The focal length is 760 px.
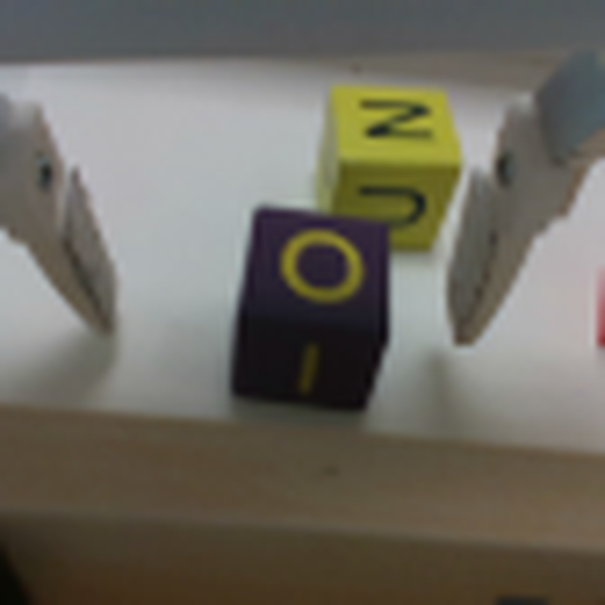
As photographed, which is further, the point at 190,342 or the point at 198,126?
the point at 198,126

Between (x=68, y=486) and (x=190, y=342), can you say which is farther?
(x=190, y=342)

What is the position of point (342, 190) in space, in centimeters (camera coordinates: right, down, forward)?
(0.9, -3.1, 21.1)

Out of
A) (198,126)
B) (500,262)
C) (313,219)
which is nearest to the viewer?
(500,262)

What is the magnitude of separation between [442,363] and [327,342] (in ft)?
0.155

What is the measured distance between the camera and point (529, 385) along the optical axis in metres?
0.203

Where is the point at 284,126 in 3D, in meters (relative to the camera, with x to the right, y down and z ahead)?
(-0.009, -0.061, 0.260)

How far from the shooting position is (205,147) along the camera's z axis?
0.249m

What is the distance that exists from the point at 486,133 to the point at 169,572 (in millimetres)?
205

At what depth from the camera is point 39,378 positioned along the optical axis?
188 mm

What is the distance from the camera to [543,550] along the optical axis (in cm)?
10.6

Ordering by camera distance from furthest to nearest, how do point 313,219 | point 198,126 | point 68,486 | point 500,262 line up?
point 198,126 > point 313,219 > point 500,262 > point 68,486

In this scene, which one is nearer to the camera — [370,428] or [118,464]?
[118,464]

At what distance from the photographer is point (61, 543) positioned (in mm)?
108

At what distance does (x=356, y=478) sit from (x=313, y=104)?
188 millimetres

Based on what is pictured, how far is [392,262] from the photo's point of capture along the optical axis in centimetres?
22.6

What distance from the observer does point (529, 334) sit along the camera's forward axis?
21.4cm

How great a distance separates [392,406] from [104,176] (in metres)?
0.115

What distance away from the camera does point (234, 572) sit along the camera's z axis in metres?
0.112

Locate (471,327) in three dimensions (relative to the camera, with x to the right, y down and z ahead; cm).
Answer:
(4.0, 0.6, 18.8)

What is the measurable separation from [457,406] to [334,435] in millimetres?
92

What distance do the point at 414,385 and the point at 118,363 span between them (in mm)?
76

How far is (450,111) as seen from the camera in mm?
220
